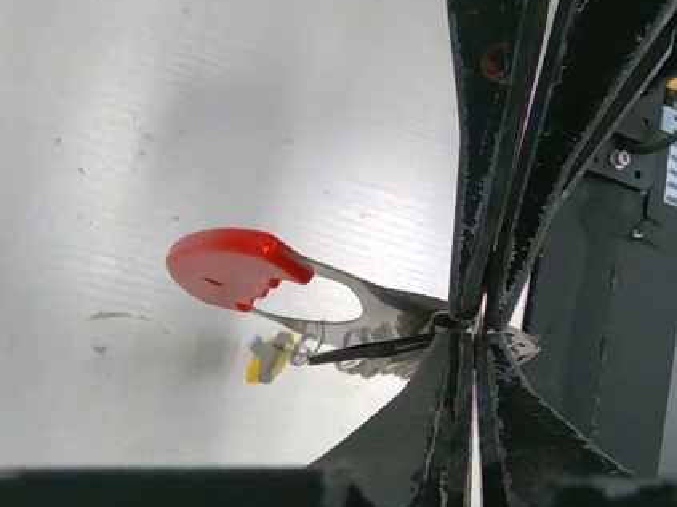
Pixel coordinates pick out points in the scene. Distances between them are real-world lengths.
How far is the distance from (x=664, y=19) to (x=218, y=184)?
30.3 cm

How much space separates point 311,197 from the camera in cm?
39.4

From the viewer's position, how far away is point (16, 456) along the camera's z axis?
347mm

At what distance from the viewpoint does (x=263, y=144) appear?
389 millimetres

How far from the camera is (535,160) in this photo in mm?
115

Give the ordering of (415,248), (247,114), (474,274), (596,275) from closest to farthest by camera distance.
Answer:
(474,274) → (247,114) → (415,248) → (596,275)

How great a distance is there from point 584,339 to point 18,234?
0.330 m

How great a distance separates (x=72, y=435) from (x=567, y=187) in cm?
30.1

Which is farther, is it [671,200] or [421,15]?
[671,200]

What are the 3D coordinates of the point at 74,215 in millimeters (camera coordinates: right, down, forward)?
(-121, -18, 360)

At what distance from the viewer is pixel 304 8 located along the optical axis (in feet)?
1.313

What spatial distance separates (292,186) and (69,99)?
111mm

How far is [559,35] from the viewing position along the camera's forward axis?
0.103 metres

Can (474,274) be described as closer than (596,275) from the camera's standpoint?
Yes

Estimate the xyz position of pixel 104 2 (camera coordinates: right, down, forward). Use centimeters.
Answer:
(-11.1, -12.3, 37.0)

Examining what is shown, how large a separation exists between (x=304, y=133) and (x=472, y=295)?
279mm

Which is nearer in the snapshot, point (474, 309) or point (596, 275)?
point (474, 309)

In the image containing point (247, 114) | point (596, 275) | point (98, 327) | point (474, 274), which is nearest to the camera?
point (474, 274)

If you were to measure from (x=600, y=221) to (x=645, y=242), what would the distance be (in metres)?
0.043

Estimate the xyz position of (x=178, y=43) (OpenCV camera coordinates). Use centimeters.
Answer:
(-7.9, -10.7, 37.9)

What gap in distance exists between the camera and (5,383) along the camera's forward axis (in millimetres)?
347

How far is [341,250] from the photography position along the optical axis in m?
0.399

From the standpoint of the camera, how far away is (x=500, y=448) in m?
0.081
